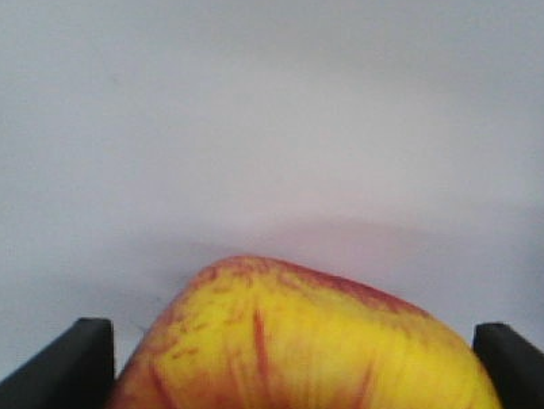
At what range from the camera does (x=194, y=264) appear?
5.78 inches

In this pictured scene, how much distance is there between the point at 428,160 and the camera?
0.135 metres

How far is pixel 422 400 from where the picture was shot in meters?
0.091

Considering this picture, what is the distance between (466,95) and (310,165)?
0.033 m

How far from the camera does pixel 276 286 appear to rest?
0.107 m

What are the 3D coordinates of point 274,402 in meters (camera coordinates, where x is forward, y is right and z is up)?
(0.088, 0.000, -0.026)

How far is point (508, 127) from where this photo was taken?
0.131 metres

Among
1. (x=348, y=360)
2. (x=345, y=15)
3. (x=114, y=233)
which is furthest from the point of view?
(x=114, y=233)

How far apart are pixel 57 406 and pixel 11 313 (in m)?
0.068

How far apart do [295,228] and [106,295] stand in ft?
0.151

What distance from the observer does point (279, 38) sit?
0.123 meters

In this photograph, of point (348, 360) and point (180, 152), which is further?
point (180, 152)

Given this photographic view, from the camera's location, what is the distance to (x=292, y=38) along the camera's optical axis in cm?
12.3

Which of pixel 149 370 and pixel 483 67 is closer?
pixel 149 370

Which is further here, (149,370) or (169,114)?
(169,114)

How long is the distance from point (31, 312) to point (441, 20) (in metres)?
0.108

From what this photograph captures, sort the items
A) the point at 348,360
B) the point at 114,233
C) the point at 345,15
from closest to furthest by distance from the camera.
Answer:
the point at 348,360, the point at 345,15, the point at 114,233

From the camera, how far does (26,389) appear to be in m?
0.091

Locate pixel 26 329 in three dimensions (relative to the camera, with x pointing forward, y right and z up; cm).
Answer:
(15.5, -5.6, -2.9)

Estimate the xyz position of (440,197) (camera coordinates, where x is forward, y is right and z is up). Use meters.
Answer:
(0.139, 0.035, 0.001)

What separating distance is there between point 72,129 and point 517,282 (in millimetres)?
101

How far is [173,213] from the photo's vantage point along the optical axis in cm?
14.2
